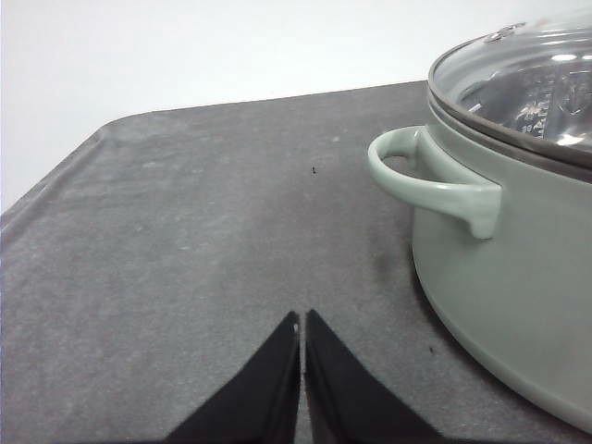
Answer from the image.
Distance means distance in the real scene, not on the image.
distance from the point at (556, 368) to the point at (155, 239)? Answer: Approximately 33.2 cm.
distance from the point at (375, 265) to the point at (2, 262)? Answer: Approximately 34.2 cm.
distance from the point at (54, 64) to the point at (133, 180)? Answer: Approximately 34.9 cm.
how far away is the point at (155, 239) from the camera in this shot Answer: Approximately 39.5 cm.
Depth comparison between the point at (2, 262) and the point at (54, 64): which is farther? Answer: The point at (54, 64).
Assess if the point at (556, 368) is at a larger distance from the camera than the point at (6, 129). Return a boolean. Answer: False
